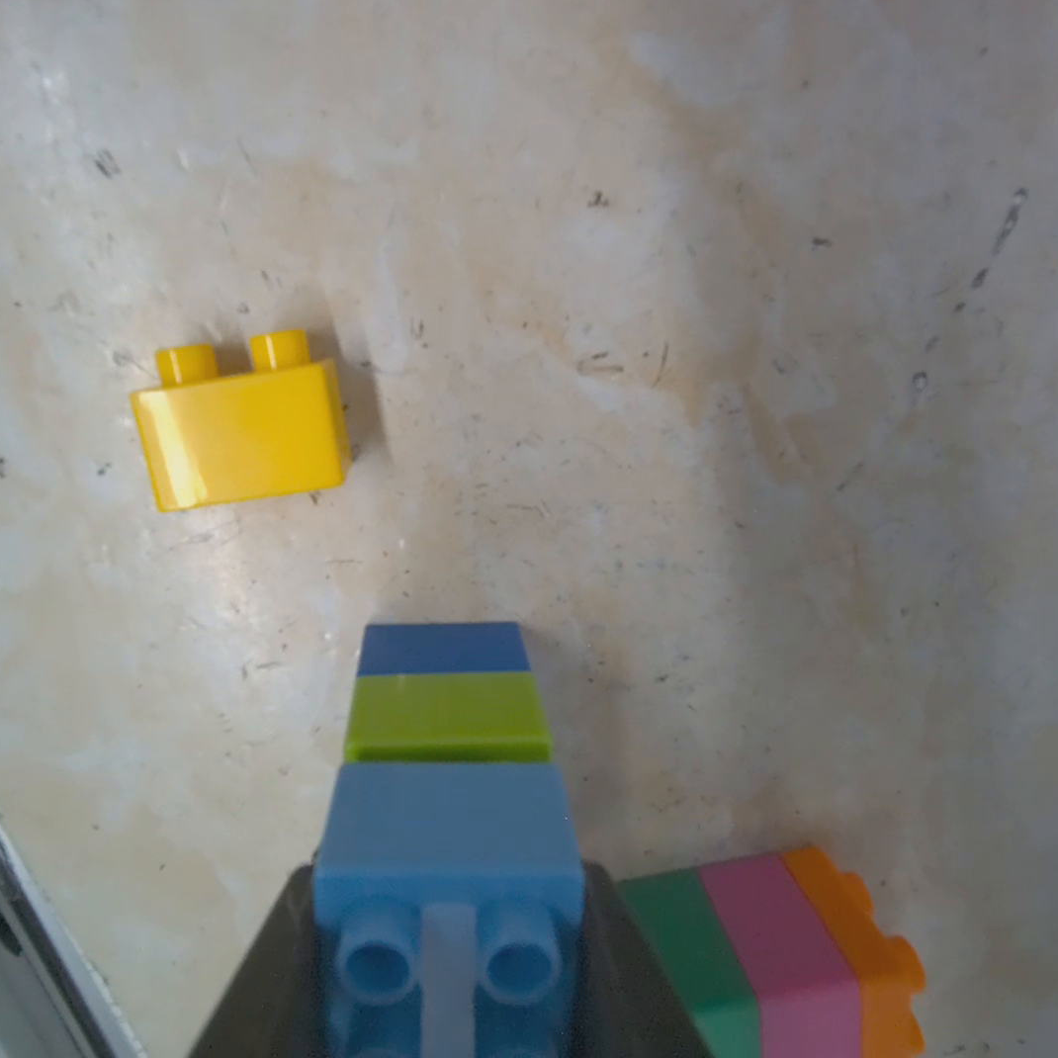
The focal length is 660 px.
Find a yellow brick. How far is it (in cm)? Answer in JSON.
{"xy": [241, 431], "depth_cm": 10.8}
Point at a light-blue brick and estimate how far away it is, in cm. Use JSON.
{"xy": [449, 827], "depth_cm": 8.1}
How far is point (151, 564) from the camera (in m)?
0.129
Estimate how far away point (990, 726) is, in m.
0.143
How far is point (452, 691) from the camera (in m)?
0.109
